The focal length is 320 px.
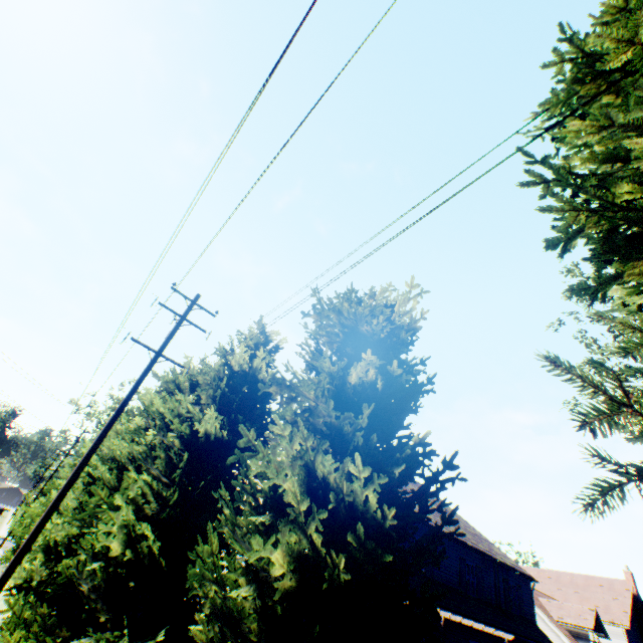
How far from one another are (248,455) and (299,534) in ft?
4.86

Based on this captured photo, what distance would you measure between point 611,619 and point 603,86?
47.8 metres

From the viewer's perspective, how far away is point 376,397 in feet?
16.4

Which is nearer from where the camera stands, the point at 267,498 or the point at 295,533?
the point at 295,533

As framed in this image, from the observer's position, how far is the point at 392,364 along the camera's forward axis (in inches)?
197

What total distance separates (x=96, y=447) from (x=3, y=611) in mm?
3902

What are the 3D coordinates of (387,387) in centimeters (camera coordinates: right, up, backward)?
(96, -96, -469)

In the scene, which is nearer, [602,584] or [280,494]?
[280,494]

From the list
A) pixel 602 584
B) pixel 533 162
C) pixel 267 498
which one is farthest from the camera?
pixel 602 584

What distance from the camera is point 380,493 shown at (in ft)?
12.7

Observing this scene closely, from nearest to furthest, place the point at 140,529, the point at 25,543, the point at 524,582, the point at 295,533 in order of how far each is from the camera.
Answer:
the point at 295,533, the point at 140,529, the point at 25,543, the point at 524,582

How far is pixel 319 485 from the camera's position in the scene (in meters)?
3.61

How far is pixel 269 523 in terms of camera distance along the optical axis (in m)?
3.93

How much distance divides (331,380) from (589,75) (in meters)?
5.07

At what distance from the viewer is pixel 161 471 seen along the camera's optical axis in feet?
26.5

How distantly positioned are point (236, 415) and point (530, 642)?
75.5 ft

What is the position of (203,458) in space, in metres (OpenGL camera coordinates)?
(-3.18, -3.69, -8.66)

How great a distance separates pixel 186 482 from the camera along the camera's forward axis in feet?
28.0

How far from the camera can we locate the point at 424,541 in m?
3.91

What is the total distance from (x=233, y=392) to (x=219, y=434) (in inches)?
61.9

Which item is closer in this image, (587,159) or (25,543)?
(587,159)

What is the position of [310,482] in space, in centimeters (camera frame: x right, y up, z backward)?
(-12, -183, -366)

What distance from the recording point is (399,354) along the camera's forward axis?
5.01 metres
